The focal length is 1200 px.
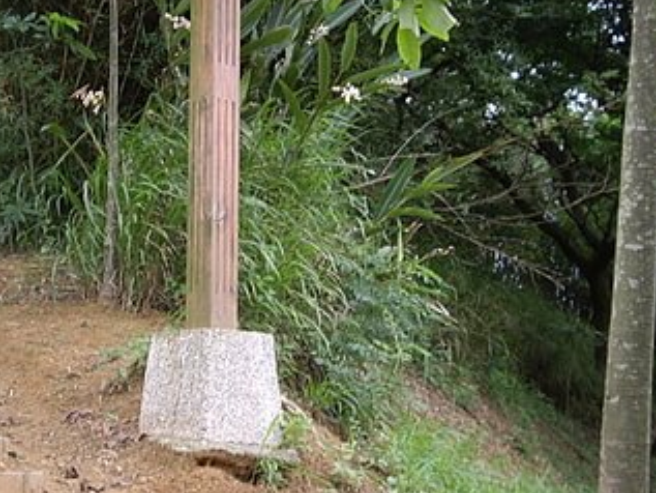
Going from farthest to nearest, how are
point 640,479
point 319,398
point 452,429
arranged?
point 452,429 > point 319,398 > point 640,479

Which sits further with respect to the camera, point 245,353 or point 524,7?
point 524,7

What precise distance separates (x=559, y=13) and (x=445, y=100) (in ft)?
4.59

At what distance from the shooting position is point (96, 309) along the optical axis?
6.30 meters

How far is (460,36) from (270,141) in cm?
466

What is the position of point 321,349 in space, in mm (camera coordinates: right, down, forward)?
(-34, 516, 6052)

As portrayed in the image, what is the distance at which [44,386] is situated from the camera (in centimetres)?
557

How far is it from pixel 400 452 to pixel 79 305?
1917 millimetres

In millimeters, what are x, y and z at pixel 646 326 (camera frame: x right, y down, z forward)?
(631, 159, 2448)

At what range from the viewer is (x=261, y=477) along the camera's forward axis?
193 inches

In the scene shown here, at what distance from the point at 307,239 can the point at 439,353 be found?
3.32 m

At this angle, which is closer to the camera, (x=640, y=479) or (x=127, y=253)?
(x=640, y=479)

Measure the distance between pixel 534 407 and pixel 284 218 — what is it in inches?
200

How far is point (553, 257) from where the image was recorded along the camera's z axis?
1362 centimetres

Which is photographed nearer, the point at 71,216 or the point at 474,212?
the point at 71,216

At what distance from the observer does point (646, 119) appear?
8.18ft

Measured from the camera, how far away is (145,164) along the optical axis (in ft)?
21.1

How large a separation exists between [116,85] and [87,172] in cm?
63

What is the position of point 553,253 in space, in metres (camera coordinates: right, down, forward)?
(2.51, 0.08, 13.65)

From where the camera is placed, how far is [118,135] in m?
6.68

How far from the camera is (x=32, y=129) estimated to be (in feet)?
25.4

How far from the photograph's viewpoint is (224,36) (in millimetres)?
5050

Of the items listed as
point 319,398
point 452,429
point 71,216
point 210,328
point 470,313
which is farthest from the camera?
point 470,313
